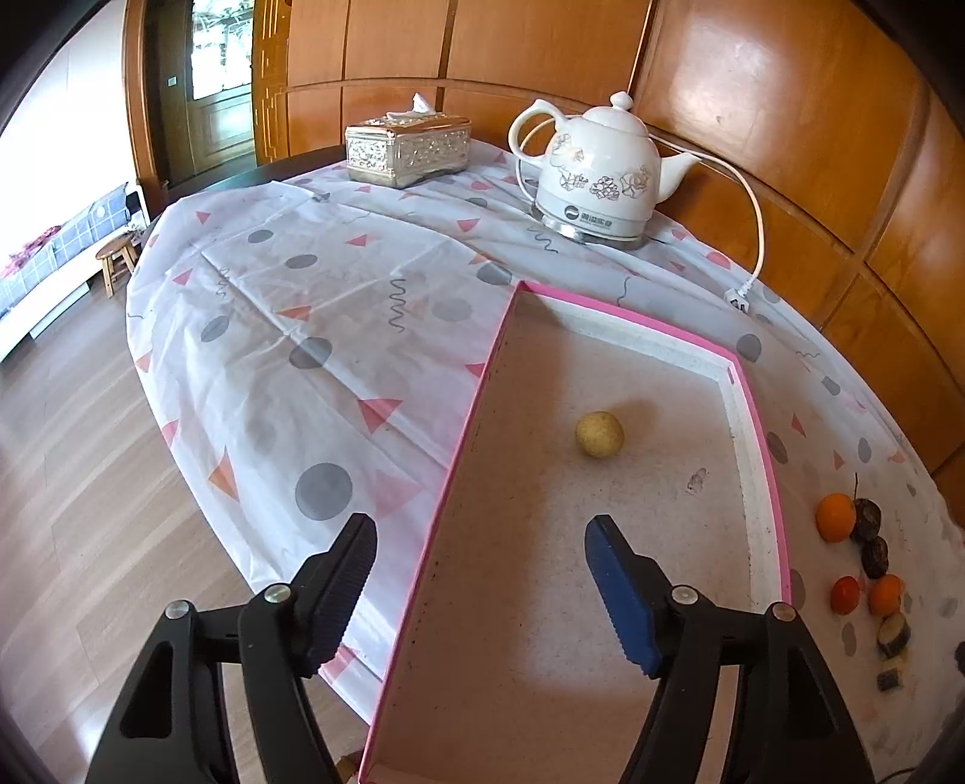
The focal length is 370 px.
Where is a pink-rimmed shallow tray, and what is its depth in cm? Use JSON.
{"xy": [511, 679], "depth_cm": 12.7}
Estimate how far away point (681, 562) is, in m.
0.17
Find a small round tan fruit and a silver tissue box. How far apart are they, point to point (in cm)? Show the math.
Small round tan fruit: pixel (597, 431), depth ≈ 18.6 cm
Silver tissue box: pixel (400, 148), depth ≈ 39.0 cm
Difference in the image plane ≈ 40.4 cm
Depth difference = 39.0 − 18.6 = 20.4 cm
Total distance = √(difference in the image plane² + depth difference²) = √(40.4² + 20.4²) = 45.3 cm
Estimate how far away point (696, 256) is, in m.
0.41
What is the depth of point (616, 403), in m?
0.23
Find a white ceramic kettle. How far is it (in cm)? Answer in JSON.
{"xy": [604, 175], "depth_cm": 31.9}
